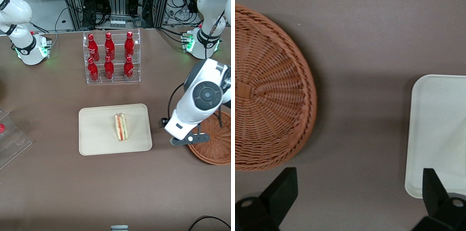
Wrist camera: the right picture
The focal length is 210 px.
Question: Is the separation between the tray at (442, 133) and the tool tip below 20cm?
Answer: nope

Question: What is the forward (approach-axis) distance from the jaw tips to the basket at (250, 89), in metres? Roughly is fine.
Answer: 0.24

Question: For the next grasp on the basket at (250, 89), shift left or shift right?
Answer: left

